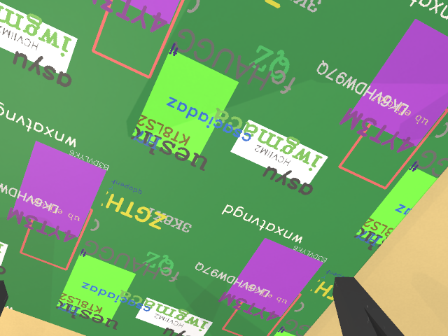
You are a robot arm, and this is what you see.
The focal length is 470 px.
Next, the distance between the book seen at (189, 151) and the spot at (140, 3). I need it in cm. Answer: Around 4.0cm, point to point.
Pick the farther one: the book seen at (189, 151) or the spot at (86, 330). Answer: The spot at (86, 330) is further away.
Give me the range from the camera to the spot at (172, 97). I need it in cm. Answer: Roughly 11.9cm.
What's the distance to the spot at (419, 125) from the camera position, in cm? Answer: Roughly 12.1cm from the viewpoint.
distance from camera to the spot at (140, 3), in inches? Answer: About 4.2in from the camera.
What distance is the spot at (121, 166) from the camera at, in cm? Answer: Depth: 12.9cm.
